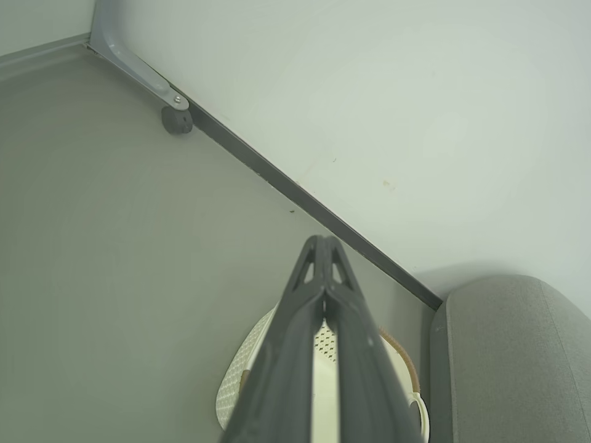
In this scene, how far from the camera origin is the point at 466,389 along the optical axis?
546 mm

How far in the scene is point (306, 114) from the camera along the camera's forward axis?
0.62m

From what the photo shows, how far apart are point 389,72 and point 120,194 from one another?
520 mm

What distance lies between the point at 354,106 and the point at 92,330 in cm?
57.0

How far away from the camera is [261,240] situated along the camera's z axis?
659 mm

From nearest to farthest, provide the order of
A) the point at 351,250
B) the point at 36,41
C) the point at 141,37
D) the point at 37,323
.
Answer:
the point at 37,323 → the point at 36,41 → the point at 141,37 → the point at 351,250

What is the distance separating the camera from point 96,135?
0.57m

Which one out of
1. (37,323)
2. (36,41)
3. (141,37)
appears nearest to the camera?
(37,323)

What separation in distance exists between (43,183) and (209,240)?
10.56 inches

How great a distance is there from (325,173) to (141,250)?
1.335 feet

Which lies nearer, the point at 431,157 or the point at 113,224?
the point at 113,224

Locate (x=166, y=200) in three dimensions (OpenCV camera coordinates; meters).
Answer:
(-0.242, -0.040, 0.585)

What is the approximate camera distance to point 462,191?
2.003ft

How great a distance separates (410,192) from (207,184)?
0.45m

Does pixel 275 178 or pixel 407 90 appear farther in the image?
pixel 275 178

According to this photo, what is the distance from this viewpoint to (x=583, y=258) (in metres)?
0.60

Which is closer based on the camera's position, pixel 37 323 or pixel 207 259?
pixel 37 323

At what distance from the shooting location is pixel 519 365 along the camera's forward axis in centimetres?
49.7

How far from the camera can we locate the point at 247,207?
2.243 ft

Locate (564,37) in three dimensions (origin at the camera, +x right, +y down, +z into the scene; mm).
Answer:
(403, -279, 407)

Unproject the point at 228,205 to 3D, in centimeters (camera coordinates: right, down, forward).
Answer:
(-14.1, -3.4, 65.7)

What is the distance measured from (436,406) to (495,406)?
0.14 meters

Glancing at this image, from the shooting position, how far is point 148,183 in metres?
0.58
